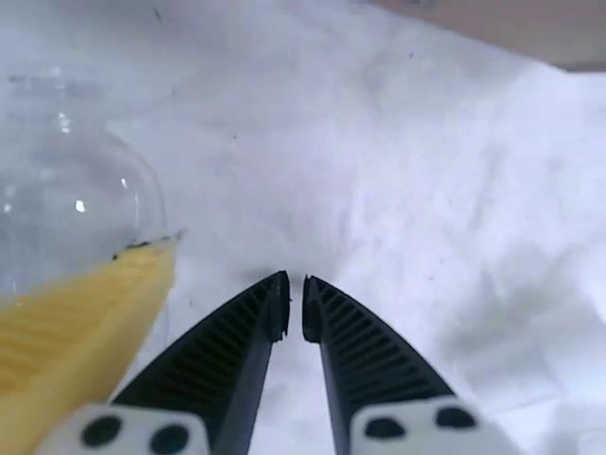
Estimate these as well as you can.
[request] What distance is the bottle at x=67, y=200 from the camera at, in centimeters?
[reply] About 13.3 cm from the camera.
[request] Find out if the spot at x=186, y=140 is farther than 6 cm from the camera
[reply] Yes.
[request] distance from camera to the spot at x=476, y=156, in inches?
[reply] It's about 5.8 in away.
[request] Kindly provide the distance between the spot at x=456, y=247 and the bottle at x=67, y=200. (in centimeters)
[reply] About 13.1 cm apart.
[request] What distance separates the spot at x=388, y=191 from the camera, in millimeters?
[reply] 148 mm or so.
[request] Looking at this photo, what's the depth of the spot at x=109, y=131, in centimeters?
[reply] I'd say 13.3 cm.
